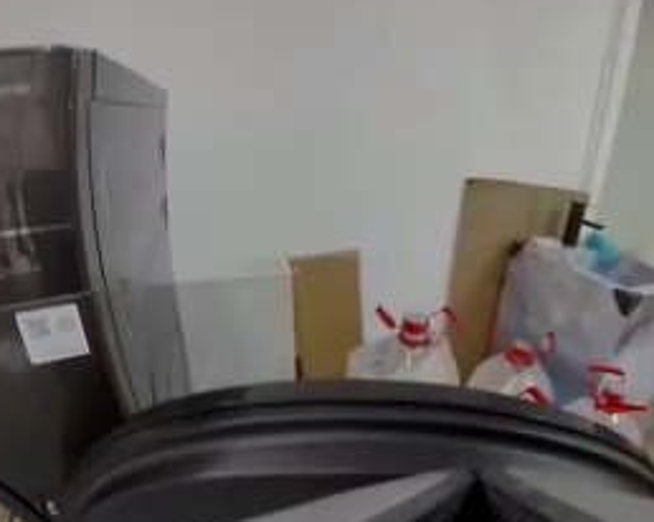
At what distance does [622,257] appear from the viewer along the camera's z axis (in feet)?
3.684

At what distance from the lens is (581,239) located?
1226 mm

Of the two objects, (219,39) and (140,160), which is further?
(219,39)

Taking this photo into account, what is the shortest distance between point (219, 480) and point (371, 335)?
1.042 metres

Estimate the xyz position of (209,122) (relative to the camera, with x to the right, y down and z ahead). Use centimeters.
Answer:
(-26.6, -29.9, 85.7)

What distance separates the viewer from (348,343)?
110.5 centimetres

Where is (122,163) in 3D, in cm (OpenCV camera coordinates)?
(-16.4, -7.6, 30.7)

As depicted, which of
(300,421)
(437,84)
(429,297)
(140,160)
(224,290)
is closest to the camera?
(300,421)

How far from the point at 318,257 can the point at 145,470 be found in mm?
866

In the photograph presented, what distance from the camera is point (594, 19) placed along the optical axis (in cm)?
99.1

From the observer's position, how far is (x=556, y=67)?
3.354 feet

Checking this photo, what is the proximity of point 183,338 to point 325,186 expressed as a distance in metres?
0.480

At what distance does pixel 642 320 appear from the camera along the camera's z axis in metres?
0.765

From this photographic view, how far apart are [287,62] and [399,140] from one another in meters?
0.339

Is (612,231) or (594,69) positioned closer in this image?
(594,69)

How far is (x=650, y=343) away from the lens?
833 millimetres

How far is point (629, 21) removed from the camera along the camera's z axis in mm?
1009
